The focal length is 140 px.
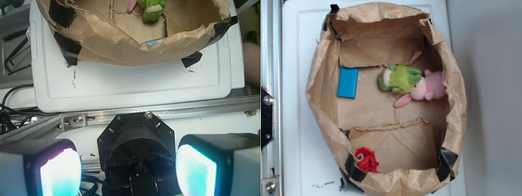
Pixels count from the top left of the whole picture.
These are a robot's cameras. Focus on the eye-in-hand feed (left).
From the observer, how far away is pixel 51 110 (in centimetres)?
27.7

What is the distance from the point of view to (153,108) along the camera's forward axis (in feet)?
0.924

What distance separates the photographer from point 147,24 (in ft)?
0.875

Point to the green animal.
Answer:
(151, 8)

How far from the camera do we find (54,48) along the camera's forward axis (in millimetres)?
277

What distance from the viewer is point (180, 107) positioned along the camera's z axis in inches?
11.10

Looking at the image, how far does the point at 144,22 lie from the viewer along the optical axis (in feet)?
0.875

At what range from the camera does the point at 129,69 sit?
10.94 inches

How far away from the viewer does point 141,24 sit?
0.875 ft
